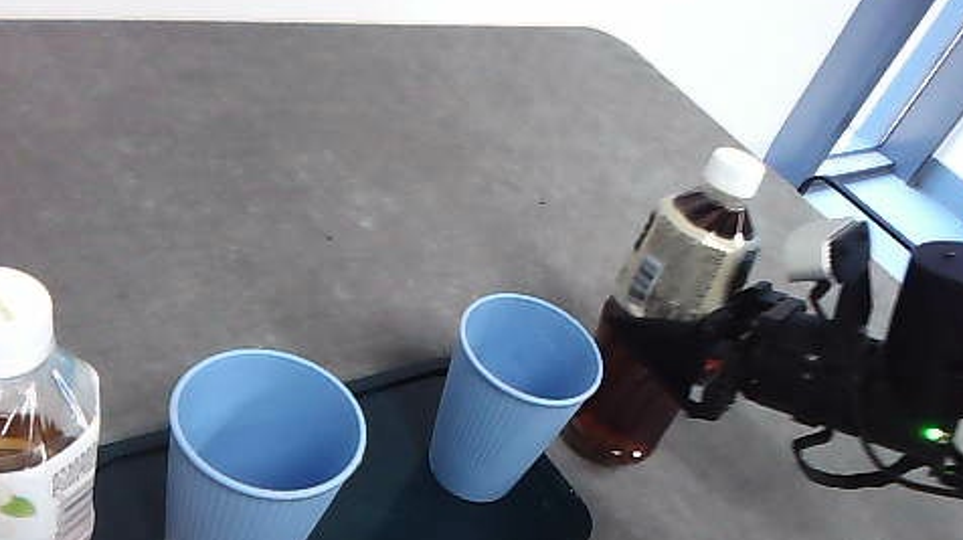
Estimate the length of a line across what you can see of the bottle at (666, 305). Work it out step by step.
True span ≈ 22.1 cm
Opposite edges: (588, 458), (746, 152)
Span in the image = √((746 - 588)² + (458 - 152)²) = 344 px
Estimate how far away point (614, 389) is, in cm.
57.0
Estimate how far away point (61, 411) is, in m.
0.283
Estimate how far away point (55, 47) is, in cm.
70.6
